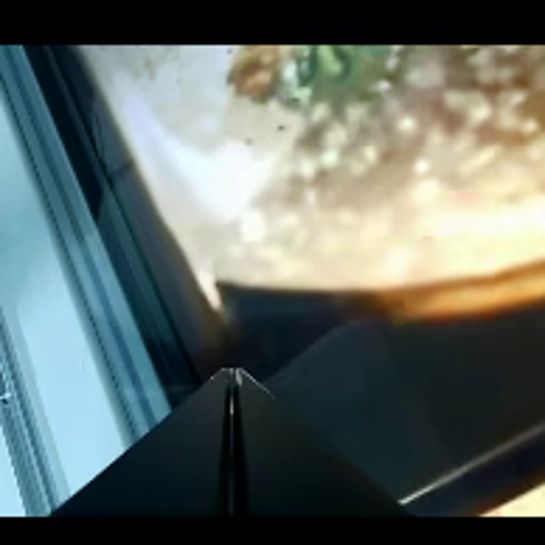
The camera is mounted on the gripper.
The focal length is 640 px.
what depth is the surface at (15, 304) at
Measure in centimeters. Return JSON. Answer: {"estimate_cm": 58.9}
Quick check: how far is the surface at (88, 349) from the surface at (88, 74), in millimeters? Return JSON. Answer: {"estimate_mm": 269}
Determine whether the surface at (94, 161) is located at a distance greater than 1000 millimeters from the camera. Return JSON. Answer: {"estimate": false}
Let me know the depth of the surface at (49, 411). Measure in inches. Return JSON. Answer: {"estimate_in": 21.1}
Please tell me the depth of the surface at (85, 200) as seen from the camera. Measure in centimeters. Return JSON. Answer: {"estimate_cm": 57.9}
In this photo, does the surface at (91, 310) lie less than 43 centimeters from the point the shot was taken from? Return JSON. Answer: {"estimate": false}
